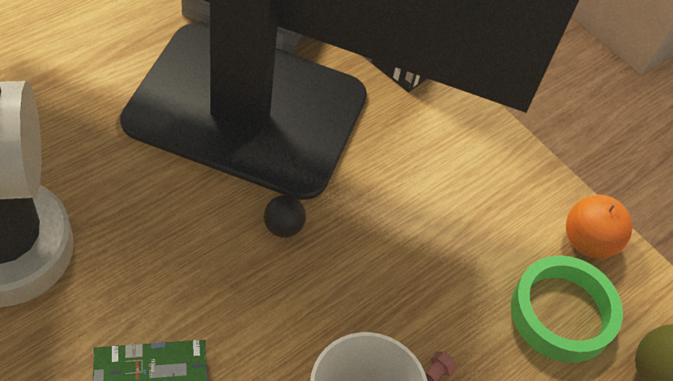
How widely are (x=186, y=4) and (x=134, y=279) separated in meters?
0.331

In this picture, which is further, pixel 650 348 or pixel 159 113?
pixel 159 113

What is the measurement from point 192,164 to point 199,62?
12.7cm

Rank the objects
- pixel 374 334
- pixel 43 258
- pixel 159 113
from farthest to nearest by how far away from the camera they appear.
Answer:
pixel 159 113 > pixel 43 258 > pixel 374 334

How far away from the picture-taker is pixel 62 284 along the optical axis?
2.488ft

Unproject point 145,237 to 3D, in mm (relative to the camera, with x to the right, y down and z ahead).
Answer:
(-176, 44, 794)

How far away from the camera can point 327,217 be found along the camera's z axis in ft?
2.723

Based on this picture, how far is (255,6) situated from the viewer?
72.9 cm

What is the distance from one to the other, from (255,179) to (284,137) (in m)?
0.059

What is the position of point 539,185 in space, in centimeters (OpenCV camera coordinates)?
(20.8, -0.5, 88.2)

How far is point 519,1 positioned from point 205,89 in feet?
1.178

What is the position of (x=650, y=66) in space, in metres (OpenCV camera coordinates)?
(0.725, -0.287, 1.985)

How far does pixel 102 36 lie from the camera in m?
0.927

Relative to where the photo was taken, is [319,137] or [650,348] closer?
[650,348]

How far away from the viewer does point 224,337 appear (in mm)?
748

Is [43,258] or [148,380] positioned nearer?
[148,380]

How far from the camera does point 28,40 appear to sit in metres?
0.911

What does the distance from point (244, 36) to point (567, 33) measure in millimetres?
1453

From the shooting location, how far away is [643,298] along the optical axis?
820mm

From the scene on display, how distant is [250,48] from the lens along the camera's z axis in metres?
0.773

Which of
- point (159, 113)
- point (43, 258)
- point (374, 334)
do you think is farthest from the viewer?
point (159, 113)

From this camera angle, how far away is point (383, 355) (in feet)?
2.268

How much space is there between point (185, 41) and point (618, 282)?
0.509 metres
